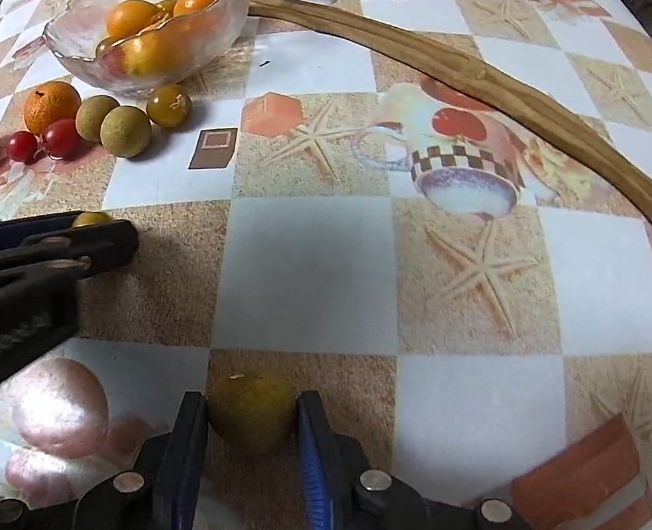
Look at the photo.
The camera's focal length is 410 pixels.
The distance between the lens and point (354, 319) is 5.6 in.
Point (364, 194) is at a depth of 6.4 in.
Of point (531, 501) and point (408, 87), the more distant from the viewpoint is point (408, 87).
